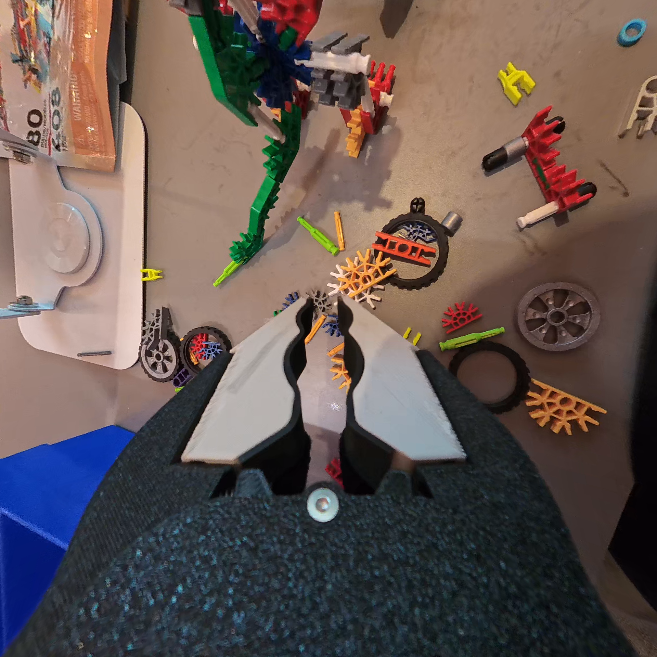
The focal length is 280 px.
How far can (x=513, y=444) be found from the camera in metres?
0.066

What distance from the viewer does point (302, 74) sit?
0.126 m

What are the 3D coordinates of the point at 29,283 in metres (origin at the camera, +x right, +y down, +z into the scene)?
(-0.303, -0.046, 0.279)

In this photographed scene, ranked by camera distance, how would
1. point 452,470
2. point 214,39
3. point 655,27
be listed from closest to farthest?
point 452,470
point 214,39
point 655,27

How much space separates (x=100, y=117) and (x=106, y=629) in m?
0.314

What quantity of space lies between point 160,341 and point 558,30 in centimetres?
32.3

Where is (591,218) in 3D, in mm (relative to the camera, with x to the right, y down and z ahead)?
(143, -60, 149)

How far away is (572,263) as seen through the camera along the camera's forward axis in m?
0.154

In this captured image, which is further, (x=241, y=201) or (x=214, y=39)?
(x=241, y=201)

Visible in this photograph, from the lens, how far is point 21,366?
1.000ft

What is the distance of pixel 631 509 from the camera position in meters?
0.160

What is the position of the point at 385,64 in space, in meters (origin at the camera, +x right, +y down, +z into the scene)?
(0.035, -0.162, 0.170)

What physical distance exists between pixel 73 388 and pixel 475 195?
397mm

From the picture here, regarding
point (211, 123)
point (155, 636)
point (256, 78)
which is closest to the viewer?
point (155, 636)

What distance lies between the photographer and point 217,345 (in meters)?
0.223

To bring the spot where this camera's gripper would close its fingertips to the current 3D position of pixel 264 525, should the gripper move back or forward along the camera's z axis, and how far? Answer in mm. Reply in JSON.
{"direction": "back", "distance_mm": 103}

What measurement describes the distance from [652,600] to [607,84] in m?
0.299

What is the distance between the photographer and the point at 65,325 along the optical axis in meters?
0.272

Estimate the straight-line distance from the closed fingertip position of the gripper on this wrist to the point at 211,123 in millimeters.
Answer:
174

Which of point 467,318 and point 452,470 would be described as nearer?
point 452,470

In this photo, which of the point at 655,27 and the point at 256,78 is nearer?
the point at 256,78

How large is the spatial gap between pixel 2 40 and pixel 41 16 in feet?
0.182

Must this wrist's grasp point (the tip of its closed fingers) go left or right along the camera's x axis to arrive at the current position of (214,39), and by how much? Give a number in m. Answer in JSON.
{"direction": "left", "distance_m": 0.038}

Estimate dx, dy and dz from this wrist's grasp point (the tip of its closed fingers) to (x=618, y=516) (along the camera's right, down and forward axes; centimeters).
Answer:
(16.8, 12.5, 0.9)

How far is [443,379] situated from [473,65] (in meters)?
0.187

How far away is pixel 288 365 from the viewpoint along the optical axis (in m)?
0.090

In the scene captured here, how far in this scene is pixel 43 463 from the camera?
20.2 cm
